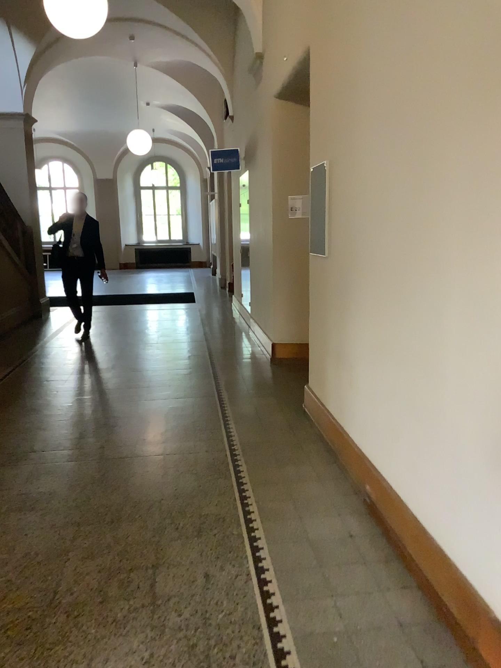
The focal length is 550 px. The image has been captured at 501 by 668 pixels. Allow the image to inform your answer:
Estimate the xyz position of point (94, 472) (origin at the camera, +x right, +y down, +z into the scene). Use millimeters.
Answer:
(-928, 870, 3309)

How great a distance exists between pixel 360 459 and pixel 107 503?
139 cm

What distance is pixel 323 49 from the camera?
3473mm

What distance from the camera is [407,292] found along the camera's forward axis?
2.36 m

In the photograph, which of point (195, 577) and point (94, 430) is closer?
point (195, 577)

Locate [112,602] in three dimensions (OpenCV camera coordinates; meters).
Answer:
(-0.53, 1.07, 2.15)

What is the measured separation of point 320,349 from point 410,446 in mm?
1528

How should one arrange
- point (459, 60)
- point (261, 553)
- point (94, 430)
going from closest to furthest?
point (459, 60) < point (261, 553) < point (94, 430)

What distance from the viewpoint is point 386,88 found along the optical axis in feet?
8.11

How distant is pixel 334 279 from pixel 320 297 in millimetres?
357

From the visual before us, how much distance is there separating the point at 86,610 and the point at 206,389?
292cm

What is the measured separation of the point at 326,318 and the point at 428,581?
6.22 feet

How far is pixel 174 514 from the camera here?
9.22 feet

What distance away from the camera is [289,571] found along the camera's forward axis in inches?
91.8

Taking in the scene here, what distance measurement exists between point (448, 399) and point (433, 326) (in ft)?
0.94

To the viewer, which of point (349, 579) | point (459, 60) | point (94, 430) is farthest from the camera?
point (94, 430)

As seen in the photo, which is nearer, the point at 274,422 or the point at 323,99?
the point at 323,99

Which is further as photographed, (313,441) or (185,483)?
(313,441)

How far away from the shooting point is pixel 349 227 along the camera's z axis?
10.3ft

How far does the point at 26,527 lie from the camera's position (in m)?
2.71

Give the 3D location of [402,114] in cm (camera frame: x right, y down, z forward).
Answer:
(64, -89, 232)

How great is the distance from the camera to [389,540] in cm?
252

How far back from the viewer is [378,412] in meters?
2.80
